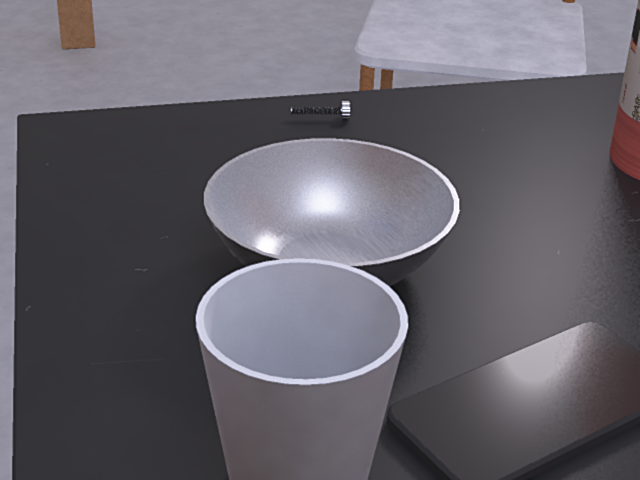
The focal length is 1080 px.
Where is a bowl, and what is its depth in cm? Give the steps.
Pixel: (332, 206)
Edges: (205, 190), (453, 224)
Size in pixels = √((453 − 205)² + (224 − 190)²) = 250 px
Real size ≈ 14.1 cm
Distance from the camera = focal length × real size / size in pixels = 1080 × 14.1 / 250 = 60.9 cm
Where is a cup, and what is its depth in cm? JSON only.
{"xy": [300, 342], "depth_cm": 49.0}
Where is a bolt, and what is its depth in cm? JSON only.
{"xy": [326, 110], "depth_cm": 80.2}
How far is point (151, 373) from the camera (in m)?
0.552
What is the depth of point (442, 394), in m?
0.532
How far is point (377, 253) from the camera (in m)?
0.646
